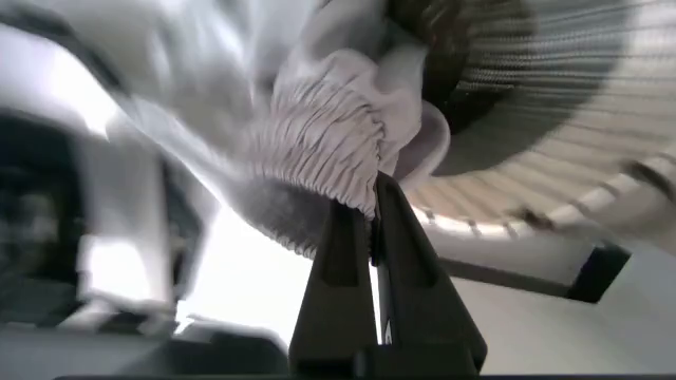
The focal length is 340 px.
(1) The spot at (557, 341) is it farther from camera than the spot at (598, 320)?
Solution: no
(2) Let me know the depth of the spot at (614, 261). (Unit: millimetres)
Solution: about 970 mm
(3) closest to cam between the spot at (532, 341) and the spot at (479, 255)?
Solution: the spot at (532, 341)
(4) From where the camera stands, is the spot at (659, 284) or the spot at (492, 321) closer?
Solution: the spot at (492, 321)
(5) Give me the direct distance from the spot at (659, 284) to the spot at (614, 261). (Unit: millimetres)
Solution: about 122 mm
